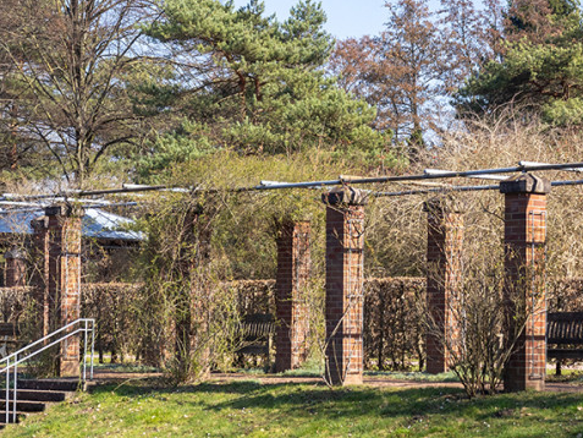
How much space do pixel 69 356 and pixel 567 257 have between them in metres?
10.1

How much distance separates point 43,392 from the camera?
19635mm

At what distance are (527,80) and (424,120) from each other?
6973mm

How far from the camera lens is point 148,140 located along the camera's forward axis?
35.2 meters

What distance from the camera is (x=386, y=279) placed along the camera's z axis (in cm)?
2200

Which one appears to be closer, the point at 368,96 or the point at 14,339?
the point at 14,339

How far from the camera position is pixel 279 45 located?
1253 inches

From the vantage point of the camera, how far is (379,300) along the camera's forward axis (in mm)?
22278

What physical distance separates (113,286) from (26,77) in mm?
12144

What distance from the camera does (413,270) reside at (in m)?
27.5

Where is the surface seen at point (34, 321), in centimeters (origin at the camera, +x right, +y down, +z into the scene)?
(-460, 184, 2246)

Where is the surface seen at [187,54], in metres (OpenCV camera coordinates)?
(-2.89, -4.60, 34.31)

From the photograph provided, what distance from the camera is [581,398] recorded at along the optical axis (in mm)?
14265

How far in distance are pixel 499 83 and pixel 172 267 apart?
51.9 ft

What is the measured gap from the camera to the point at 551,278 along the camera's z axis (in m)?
21.7

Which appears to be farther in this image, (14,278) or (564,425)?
(14,278)

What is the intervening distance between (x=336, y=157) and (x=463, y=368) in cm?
1431

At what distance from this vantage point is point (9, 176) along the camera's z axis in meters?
36.6

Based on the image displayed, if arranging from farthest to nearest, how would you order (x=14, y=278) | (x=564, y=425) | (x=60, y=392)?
(x=14, y=278) → (x=60, y=392) → (x=564, y=425)

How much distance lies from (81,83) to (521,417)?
23.5 metres

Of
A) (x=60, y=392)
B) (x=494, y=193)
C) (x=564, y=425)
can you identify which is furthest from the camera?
(x=494, y=193)

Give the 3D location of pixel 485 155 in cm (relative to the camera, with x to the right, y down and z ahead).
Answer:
(433, -141, 2676)

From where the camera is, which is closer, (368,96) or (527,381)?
(527,381)
